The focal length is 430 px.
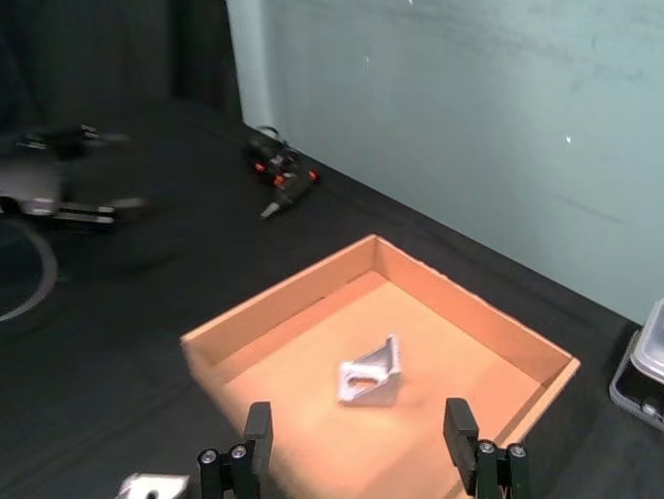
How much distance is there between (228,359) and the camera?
33.9cm

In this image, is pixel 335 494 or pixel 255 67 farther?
pixel 255 67

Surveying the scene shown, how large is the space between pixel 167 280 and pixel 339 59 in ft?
2.19

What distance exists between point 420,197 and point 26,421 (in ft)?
2.46

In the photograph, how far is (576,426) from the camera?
12.20 inches

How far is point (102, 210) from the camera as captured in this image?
12.98 inches

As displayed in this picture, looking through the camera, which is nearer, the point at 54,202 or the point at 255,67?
the point at 54,202

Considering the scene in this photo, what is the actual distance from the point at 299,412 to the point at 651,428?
0.835 ft

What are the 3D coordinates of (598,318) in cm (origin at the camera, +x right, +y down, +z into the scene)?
(24.6, 6.4, 39.7)

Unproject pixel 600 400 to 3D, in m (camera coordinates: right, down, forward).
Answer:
(0.205, 0.116, 0.328)

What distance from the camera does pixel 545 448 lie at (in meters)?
0.30

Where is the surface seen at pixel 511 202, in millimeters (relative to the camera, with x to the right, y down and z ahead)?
(306, -81, 741)

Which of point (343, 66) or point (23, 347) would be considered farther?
point (343, 66)

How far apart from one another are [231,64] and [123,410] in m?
0.87

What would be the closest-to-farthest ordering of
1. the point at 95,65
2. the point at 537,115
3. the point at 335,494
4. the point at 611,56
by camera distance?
the point at 335,494 < the point at 611,56 < the point at 537,115 < the point at 95,65

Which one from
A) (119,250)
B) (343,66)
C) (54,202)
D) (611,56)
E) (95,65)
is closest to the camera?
(54,202)

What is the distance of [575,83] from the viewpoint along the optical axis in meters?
0.60

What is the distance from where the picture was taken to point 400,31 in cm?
76.4

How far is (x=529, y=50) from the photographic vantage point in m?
0.62

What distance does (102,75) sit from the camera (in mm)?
767

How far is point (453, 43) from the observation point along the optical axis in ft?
2.30

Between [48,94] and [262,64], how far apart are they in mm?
507

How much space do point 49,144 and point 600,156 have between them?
26.16 inches
